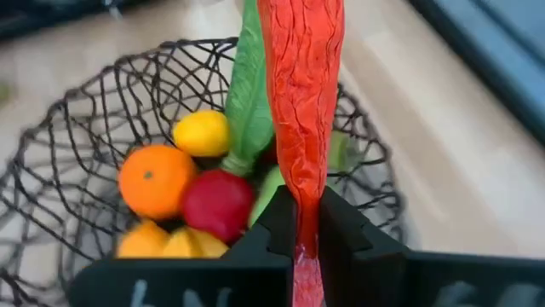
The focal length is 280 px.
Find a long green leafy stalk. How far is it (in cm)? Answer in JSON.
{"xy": [247, 105], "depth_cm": 23.9}
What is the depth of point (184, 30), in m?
0.410
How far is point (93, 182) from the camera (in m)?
0.320
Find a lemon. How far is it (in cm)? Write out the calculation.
Pixel: (201, 130)
Edge pixels: (200, 111), (200, 156)
Size in the image = 156 - 111 = 45 px
True size ≈ 4.8 cm
Distance = focal length × true size / size in the image = 280 × 4.8 / 45 = 29.9 cm
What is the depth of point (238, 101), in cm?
24.5
